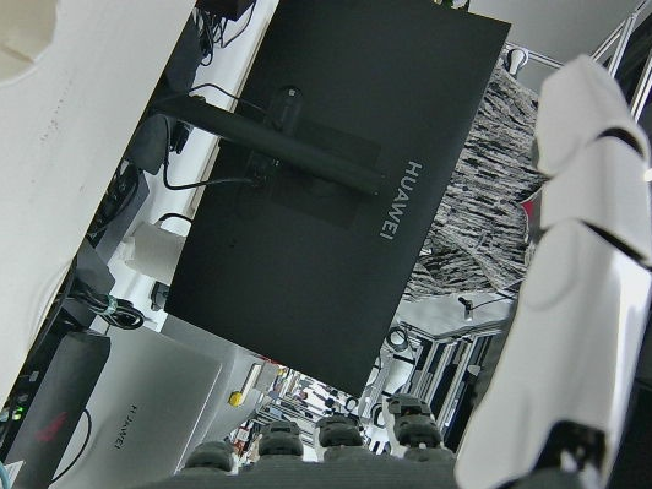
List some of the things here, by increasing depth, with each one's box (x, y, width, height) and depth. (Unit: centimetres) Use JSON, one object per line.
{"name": "black cable", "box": [27, 257, 50, 101], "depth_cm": 57.6}
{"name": "black cable", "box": [70, 279, 75, 51], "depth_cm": 75.9}
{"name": "black computer monitor", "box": [165, 0, 344, 395], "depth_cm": 76.5}
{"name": "black cable", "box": [196, 9, 18, 57], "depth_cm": 80.7}
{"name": "white paper roll", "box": [123, 223, 62, 63], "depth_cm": 90.3}

